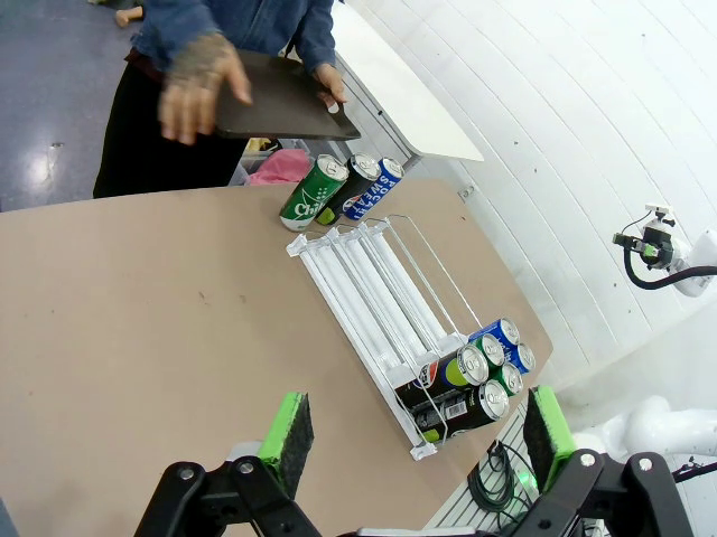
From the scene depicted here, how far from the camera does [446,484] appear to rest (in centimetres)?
56.2

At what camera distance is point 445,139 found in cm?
143.8

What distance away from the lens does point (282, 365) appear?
1.673 feet

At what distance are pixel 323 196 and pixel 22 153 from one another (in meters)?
1.52

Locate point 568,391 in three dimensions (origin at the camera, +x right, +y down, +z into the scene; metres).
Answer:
(1.132, 0.632, 1.920)

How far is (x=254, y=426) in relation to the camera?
441 millimetres

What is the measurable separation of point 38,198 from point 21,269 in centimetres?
123.6

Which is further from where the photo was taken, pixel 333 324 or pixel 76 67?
pixel 76 67

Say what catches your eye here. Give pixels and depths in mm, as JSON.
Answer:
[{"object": "rack", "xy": [370, 281], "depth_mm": 690}]

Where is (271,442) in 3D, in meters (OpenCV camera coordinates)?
(-0.025, 0.050, 0.112)

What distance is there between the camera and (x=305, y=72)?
87.7 centimetres

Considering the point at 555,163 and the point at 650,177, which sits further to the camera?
the point at 555,163

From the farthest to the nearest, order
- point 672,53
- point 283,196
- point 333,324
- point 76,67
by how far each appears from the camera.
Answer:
point 76,67
point 672,53
point 283,196
point 333,324

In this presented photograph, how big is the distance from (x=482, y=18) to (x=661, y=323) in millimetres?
1835

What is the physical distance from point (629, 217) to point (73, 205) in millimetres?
2032

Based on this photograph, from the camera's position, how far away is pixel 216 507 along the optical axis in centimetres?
9.1

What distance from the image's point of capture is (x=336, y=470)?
473mm

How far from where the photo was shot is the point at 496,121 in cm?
193.7
